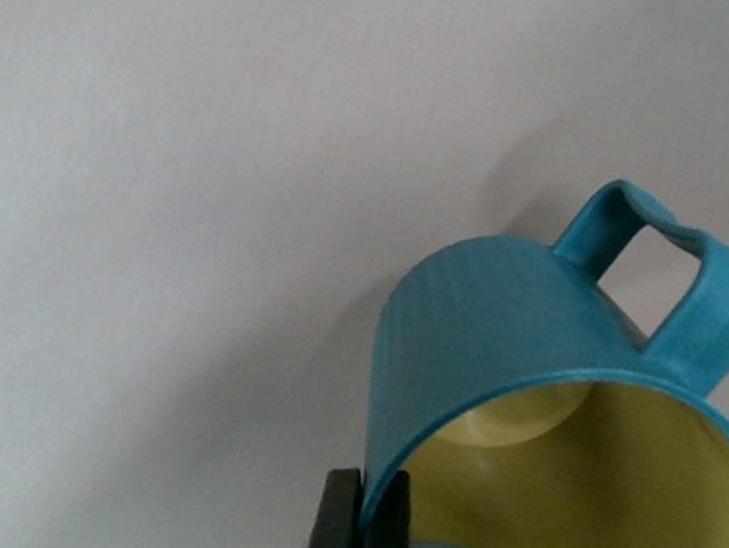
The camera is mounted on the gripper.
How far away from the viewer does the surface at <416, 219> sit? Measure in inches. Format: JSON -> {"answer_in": 11.3}
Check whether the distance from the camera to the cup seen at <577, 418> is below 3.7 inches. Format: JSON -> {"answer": false}
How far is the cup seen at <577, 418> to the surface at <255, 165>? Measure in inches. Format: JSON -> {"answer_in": 6.1}
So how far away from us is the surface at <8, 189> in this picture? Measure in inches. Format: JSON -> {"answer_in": 11.5}
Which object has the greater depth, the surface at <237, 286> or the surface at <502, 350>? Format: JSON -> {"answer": "surface at <237, 286>"}
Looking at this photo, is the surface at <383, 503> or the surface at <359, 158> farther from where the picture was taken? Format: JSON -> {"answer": "surface at <359, 158>"}
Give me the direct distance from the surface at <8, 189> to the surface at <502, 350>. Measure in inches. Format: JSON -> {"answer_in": 9.4}
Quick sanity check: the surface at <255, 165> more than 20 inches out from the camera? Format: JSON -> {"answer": false}
